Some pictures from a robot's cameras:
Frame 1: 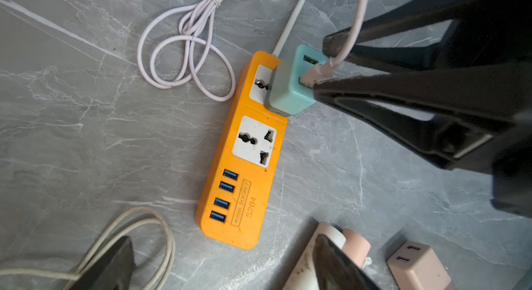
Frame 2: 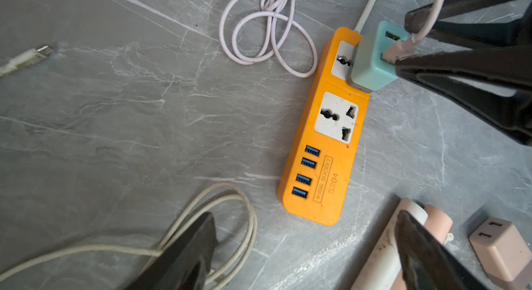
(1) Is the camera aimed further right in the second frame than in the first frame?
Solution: no
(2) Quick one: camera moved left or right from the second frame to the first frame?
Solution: right
